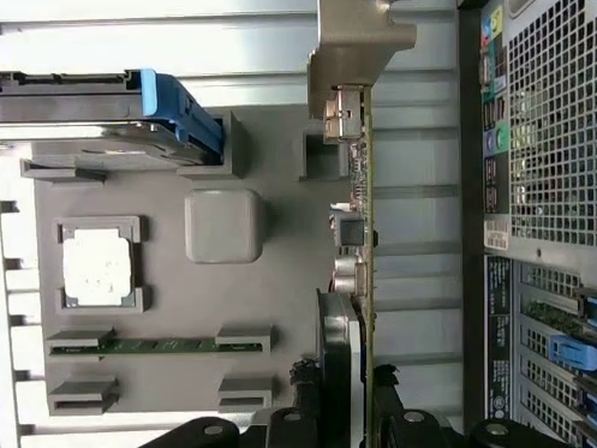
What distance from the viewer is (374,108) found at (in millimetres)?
326

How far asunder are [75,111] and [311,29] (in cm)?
19.7

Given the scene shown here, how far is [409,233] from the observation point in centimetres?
32.7

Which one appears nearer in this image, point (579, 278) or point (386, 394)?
point (386, 394)

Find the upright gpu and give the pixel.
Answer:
(350, 207)

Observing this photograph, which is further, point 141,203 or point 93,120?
point 141,203

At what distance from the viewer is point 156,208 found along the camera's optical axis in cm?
32.5

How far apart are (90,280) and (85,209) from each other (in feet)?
0.16

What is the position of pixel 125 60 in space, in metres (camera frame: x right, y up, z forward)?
(-0.117, 0.111, 0.329)

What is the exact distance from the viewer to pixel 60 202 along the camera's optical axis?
32.5cm

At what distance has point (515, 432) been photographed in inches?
3.87

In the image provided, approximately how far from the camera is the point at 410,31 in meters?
0.12

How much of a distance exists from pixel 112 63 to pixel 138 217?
109 mm

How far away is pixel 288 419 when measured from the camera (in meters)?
0.11

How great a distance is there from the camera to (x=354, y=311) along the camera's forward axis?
0.15m

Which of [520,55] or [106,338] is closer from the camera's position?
[520,55]

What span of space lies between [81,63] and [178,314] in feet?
0.60

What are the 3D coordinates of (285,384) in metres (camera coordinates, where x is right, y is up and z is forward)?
(-0.009, -0.113, 0.327)
